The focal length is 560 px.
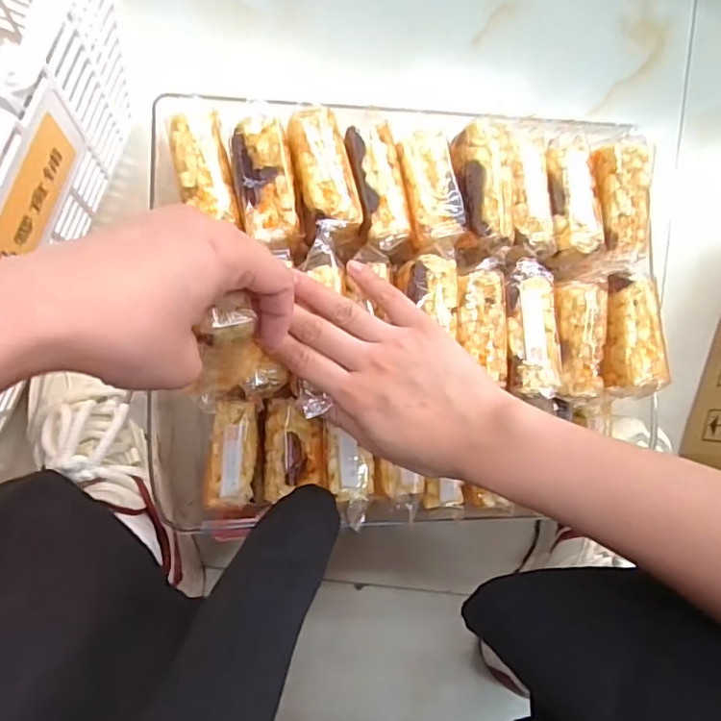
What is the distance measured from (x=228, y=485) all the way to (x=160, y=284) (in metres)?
0.206

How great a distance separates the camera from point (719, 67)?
0.675 m

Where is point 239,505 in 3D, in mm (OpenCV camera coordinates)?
(-83, 99, 386)

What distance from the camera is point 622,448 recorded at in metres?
0.275

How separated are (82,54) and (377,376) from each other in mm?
257

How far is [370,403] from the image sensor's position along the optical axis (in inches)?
12.50

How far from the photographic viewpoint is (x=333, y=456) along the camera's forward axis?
1.305 feet

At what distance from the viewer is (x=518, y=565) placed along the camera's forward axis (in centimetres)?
51.6

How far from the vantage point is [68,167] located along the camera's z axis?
368mm

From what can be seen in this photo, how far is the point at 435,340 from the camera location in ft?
1.078

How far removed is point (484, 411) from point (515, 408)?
17mm

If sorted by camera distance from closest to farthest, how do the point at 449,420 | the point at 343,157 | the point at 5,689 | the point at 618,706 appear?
the point at 5,689 → the point at 618,706 → the point at 449,420 → the point at 343,157

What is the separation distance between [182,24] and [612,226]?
0.413 meters

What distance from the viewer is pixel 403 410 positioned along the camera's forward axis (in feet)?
1.025

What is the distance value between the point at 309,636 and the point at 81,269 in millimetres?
400

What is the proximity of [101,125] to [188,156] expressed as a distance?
0.104m

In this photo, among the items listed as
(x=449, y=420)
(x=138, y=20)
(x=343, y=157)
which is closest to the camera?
(x=449, y=420)

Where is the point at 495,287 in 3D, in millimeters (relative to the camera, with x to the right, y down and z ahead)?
(87, -47, 364)

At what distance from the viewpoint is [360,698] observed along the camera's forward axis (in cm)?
49.2

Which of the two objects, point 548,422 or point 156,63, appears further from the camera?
point 156,63

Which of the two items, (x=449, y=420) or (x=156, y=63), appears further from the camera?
(x=156, y=63)

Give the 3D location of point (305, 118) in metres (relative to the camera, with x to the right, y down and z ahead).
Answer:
(-0.035, -0.151, 0.353)

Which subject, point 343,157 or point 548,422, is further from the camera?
point 343,157
